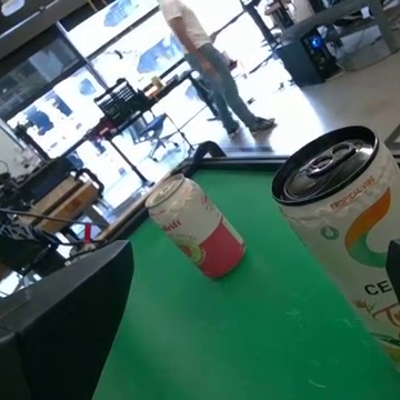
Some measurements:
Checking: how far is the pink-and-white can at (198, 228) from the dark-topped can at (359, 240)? Straight line: 26 cm.
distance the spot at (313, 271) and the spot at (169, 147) Around 326 cm, point to point.
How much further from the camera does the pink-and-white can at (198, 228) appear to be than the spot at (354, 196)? 26 cm.
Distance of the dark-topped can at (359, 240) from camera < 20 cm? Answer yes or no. Yes.
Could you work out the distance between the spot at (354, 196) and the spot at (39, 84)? Close to 412 cm.
